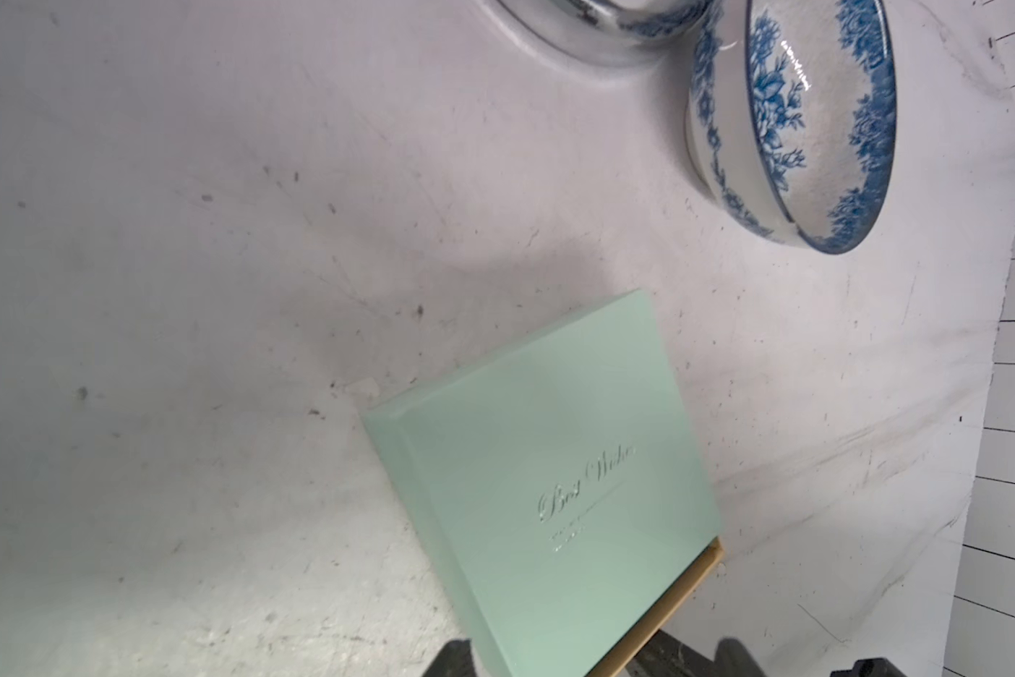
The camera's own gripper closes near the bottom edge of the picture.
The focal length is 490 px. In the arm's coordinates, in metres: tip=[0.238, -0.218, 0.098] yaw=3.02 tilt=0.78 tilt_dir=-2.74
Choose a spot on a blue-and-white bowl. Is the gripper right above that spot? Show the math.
Blue-and-white bowl: at (791, 103)
Spot straight below the gripper: (472, 578)
Offset right in the picture ≈ 0.181 m
Offset up in the picture ≈ 0.157 m
Picture right, in the arm's axes = (cos(yaw), sin(yaw)) = (cos(3.02), sin(3.02)) = (-0.993, 0.121)
Picture up, in the arm's axes = (-sin(yaw), cos(yaw)) = (-0.121, -0.993)
Move = offset right × picture right + offset up × picture up = 0.181 × (-0.993, 0.121) + 0.157 × (-0.121, -0.993) = (-0.199, -0.134) m
Goal = tip + move = (0.238, -0.218) + (-0.199, -0.134) = (0.039, -0.352) m
Distance to move = √((-0.199)² + (-0.134)²) = 0.240 m
Lined up (within 0.02 m)? 0.240 ≥ 0.02, so no
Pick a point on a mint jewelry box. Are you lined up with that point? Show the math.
Mint jewelry box: at (540, 459)
Spot straight below the gripper: (472, 578)
Offset right in the picture ≈ 0.023 m
Offset up in the picture ≈ 0.025 m
Picture right, in the arm's axes = (cos(yaw), sin(yaw)) = (cos(3.02), sin(3.02)) = (-0.993, 0.121)
Picture up, in the arm's axes = (-sin(yaw), cos(yaw)) = (-0.121, -0.993)
Move = offset right × picture right + offset up × picture up = 0.023 × (-0.993, 0.121) + 0.025 × (-0.121, -0.993) = (-0.026, -0.022) m
Goal = tip + move = (0.238, -0.218) + (-0.026, -0.022) = (0.212, -0.240) m
Distance to move = √((-0.026)² + (-0.022)²) = 0.034 m
Lined up (within 0.02 m)? 0.034 ≥ 0.02, so no
